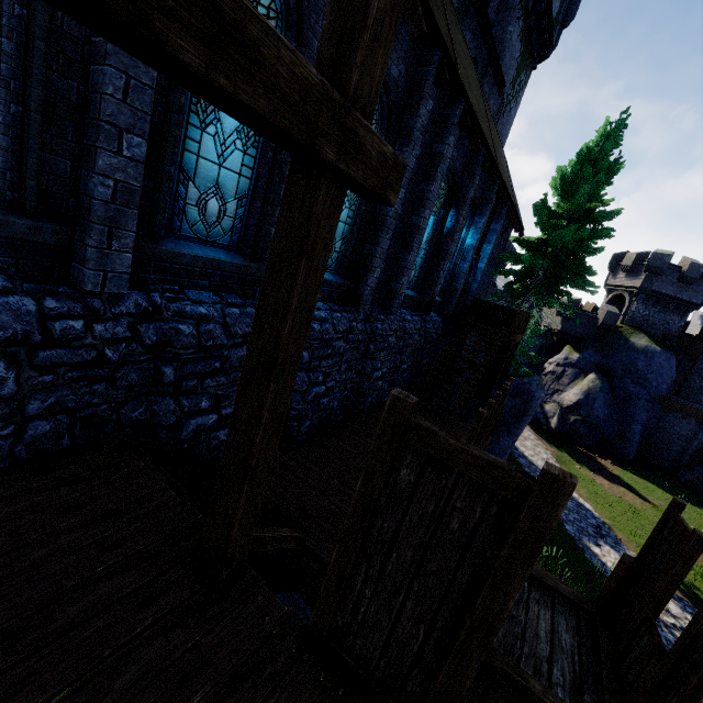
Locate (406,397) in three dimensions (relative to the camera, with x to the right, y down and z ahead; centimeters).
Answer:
(36, 29, 227)

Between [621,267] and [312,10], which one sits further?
[621,267]

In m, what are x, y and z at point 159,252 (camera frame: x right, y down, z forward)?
(-2.49, -1.29, 4.57)

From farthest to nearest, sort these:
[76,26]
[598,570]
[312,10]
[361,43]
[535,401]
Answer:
[535,401], [598,570], [312,10], [76,26], [361,43]

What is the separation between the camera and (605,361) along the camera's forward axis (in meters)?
31.5

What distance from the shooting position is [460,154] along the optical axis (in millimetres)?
11391

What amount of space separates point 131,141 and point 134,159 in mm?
171

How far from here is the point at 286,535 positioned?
464 centimetres

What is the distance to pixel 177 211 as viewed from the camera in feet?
15.8

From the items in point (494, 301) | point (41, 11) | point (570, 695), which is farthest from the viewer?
point (494, 301)

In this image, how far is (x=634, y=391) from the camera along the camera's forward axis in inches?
1185

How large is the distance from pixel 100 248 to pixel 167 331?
4.18 ft

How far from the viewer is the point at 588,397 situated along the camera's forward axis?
99.0ft

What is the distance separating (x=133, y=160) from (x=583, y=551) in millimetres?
20655

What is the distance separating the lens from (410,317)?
39.8ft

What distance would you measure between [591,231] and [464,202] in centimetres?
936

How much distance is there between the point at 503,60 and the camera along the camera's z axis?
61.0 feet

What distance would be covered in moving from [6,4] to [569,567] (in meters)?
20.0

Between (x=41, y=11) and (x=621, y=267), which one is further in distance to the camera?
(x=621, y=267)

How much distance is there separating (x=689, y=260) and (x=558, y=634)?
3889 centimetres

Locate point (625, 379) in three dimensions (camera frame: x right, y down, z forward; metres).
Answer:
(23.83, 2.44, 30.56)

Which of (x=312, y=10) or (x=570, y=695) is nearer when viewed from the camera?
(x=570, y=695)

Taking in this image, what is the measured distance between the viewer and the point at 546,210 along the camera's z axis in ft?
59.0
